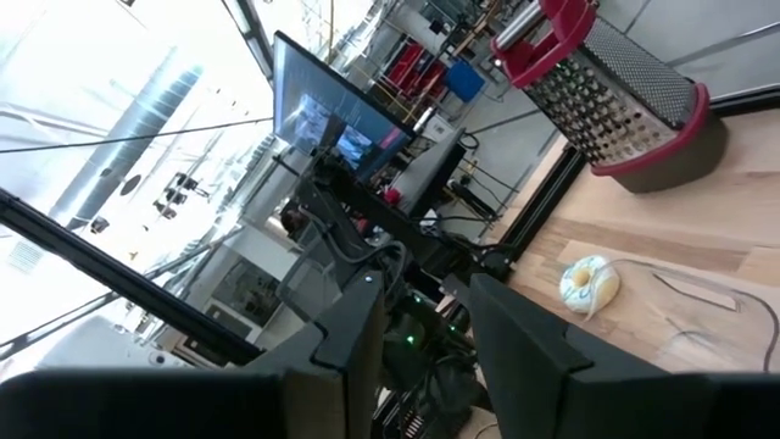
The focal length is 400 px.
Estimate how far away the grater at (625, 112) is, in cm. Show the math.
Real size ≈ 32.0 cm
Opposite edges: (508, 26), (707, 173)
Size in the image = √((707 − 508)² + (173 − 26)²) = 247 px
Distance = focal length × real size ÷ size in the image = 400 × 32.0 ÷ 247 = 51.8 cm
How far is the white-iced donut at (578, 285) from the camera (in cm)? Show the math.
Real size ≈ 7.6 cm
Opposite edges: (564, 303), (610, 268)
Size in the image = √((610 − 564)² + (303 − 268)²) = 58 px
Distance = focal length × real size ÷ size in the image = 400 × 7.6 ÷ 58 = 52.4 cm
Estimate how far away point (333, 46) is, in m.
4.88
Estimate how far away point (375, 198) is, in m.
0.70
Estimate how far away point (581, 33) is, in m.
0.46
